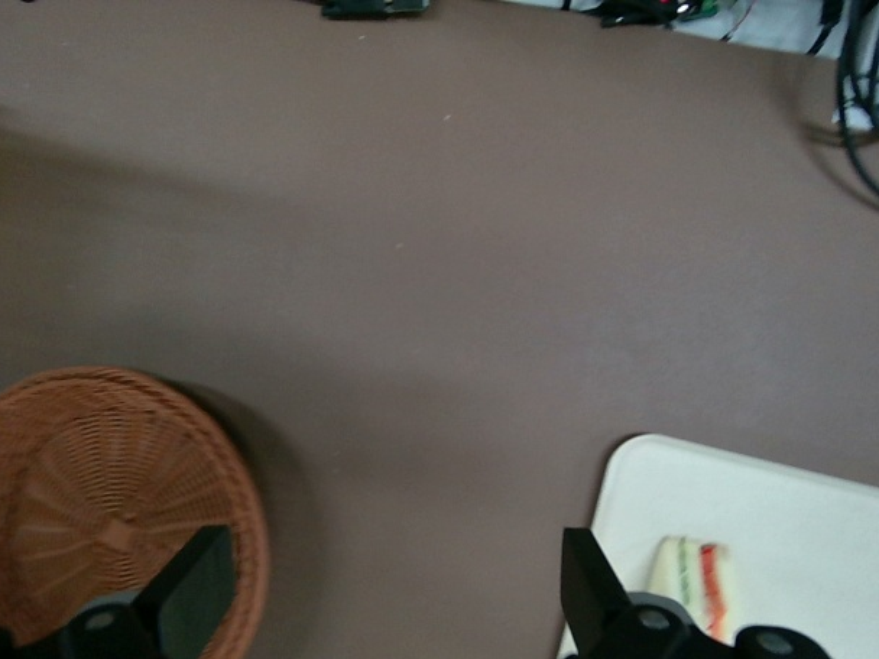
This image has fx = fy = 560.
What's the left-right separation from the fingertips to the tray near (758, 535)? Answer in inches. 10.3 in to the right
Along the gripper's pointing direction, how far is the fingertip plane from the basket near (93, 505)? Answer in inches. 12.0 in
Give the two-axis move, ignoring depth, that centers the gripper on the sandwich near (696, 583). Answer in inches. 8.2 in to the right, 6.6 in down
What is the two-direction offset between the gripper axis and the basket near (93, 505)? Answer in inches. 11.4 in to the left, 5.1 in down
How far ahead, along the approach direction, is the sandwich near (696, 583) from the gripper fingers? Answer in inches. 9.5 in
